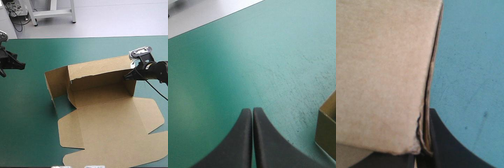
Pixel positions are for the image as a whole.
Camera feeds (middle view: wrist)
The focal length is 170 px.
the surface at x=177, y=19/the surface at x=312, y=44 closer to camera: the surface at x=312, y=44
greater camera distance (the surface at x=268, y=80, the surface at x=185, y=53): the surface at x=185, y=53
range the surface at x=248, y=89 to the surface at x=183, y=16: 1312 mm
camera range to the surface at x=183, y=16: 1472 mm
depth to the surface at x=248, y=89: 461 mm
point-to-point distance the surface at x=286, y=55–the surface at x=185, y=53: 312 mm
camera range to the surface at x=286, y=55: 481 mm
